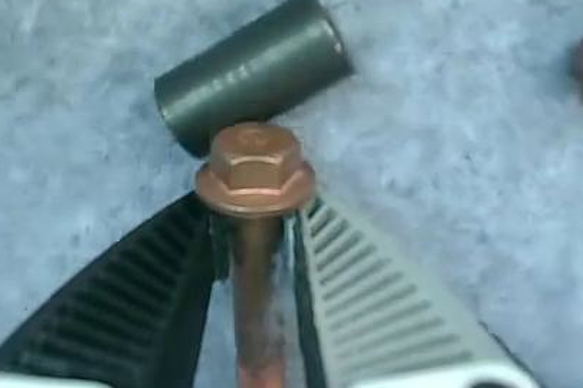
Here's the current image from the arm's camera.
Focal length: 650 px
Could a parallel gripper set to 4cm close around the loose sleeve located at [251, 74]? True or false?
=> True.
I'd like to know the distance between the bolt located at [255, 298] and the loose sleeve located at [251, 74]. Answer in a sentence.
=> I'd say 4.1cm.
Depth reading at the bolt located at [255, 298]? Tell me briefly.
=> Roughly 11.9cm.
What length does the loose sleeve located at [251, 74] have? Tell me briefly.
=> Best guess, 3.5cm.
